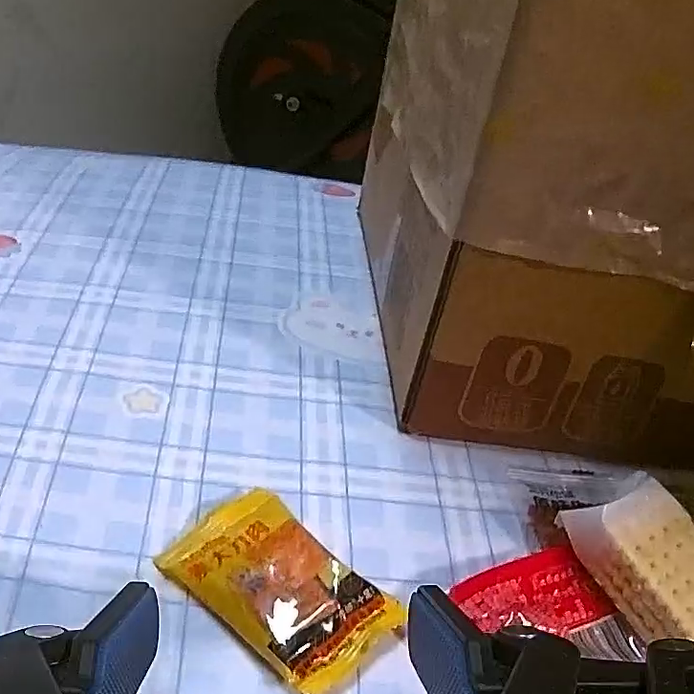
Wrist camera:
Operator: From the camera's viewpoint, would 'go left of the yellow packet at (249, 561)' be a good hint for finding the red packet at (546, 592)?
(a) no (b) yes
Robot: a
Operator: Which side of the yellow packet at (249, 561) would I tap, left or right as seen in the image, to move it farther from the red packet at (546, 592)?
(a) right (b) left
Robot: a
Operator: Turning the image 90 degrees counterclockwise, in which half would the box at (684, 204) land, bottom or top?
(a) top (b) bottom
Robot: a
